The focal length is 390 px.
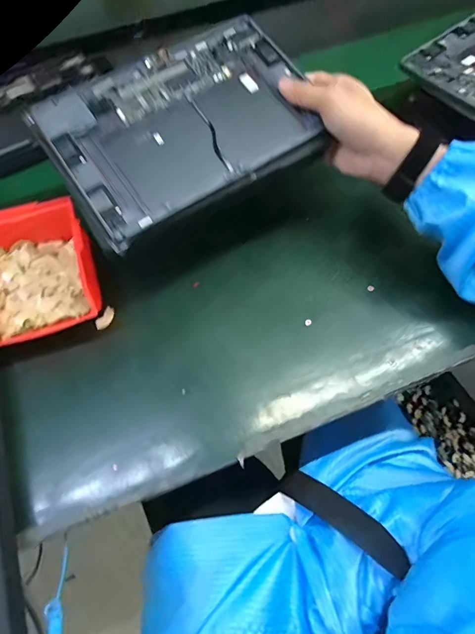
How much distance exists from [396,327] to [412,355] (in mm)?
37

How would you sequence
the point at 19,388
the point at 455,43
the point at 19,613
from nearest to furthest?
the point at 19,613
the point at 19,388
the point at 455,43

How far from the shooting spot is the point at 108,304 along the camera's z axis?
42.4cm

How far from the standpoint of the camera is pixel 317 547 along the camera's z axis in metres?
0.37

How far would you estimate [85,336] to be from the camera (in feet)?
1.35

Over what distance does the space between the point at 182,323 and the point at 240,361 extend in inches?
2.94

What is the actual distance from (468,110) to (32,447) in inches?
21.99

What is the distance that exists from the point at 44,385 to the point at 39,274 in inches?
4.66

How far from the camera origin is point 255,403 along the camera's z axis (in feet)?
1.26

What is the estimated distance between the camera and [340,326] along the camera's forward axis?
41.4 centimetres

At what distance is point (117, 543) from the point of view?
3.294 ft

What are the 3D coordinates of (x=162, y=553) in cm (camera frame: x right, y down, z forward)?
(-8.0, 25.4, 42.3)

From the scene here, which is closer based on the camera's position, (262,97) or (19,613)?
(19,613)

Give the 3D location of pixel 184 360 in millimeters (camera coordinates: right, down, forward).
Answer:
(-54, 45, 406)

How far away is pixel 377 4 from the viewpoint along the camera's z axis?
700 millimetres

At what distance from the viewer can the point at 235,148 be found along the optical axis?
0.38 m

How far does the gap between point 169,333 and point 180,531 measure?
0.22m

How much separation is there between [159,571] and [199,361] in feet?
0.74

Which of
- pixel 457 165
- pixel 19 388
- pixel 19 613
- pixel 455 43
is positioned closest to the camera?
pixel 19 613

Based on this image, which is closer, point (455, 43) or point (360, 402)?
point (360, 402)

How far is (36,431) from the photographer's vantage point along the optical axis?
371 mm

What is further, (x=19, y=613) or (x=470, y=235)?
(x=470, y=235)

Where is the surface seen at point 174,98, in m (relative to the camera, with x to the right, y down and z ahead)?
(-0.062, -0.215, 0.389)
